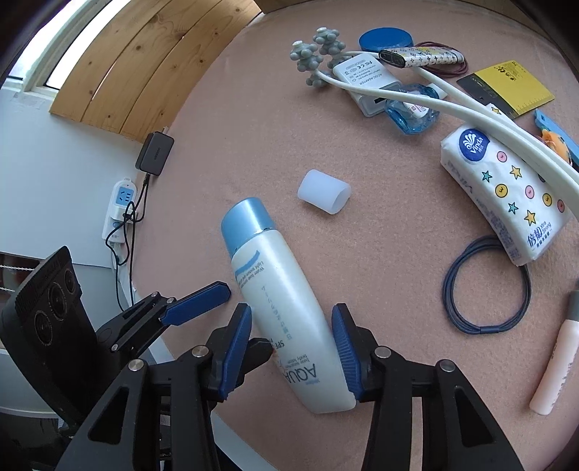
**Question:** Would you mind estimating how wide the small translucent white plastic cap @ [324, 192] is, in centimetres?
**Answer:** 2.1 cm wide.

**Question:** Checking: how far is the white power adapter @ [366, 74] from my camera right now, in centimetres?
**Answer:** 10.9 cm from the camera.

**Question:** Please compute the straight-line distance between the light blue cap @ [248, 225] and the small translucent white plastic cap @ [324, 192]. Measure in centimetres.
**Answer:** Roughly 4.9 cm.

